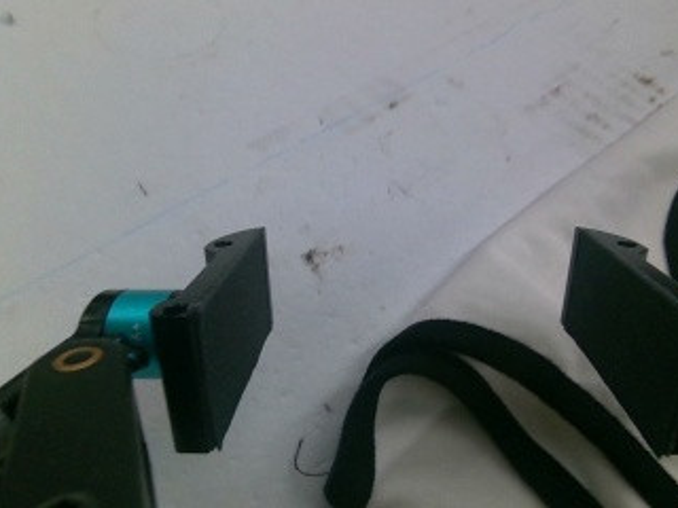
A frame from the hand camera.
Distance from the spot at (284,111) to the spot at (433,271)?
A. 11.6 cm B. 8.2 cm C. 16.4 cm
B.

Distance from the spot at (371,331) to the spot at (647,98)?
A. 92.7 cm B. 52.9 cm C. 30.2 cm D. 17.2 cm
D.

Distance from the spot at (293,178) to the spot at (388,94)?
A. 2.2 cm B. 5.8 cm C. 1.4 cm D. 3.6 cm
B.

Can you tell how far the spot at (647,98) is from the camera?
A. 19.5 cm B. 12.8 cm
A.

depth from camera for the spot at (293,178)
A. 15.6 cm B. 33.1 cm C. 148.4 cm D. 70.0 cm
A.

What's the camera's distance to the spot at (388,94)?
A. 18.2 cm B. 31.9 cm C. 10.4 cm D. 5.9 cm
A.

